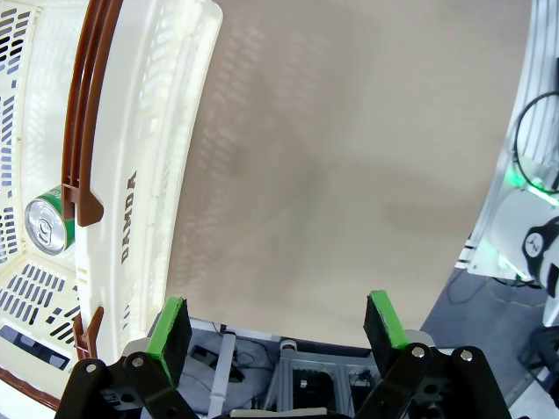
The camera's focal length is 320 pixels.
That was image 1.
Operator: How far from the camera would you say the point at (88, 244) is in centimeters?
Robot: 14.8 centimetres
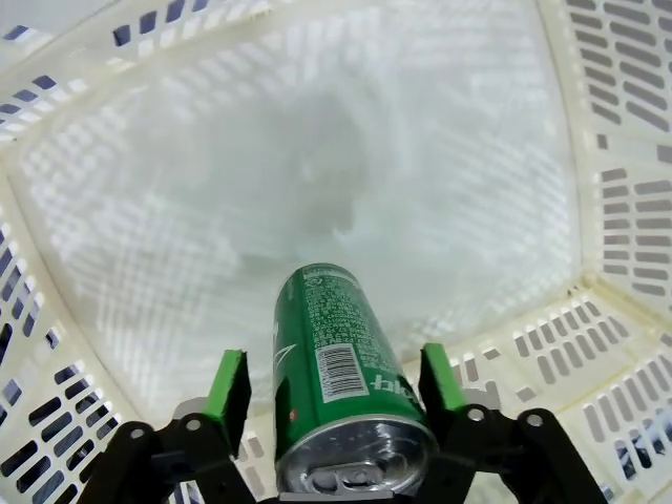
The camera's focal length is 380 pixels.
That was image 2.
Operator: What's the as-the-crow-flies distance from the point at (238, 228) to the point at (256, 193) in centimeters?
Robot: 2.2 centimetres
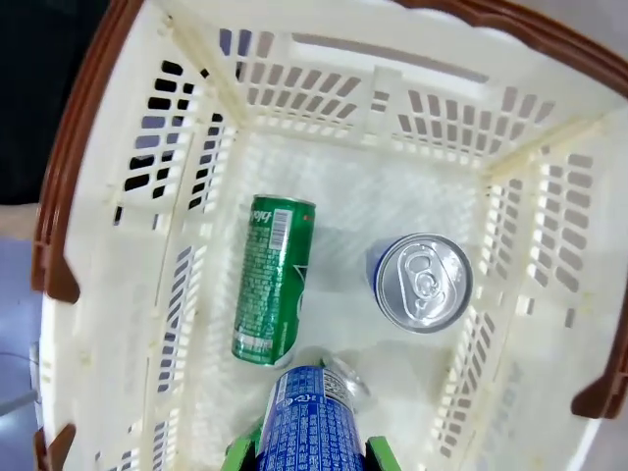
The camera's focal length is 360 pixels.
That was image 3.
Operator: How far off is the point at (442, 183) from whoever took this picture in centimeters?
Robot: 21.7 centimetres
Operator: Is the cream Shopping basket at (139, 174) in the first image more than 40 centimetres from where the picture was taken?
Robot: No
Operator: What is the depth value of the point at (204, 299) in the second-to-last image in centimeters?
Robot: 21.7 centimetres
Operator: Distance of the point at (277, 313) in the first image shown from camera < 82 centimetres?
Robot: Yes
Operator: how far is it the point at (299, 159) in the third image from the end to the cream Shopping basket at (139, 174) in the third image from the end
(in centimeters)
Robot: 16.9 centimetres
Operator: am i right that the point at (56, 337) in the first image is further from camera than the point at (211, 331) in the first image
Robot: No
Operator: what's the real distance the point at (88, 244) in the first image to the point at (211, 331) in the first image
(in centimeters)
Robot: 141.6 centimetres
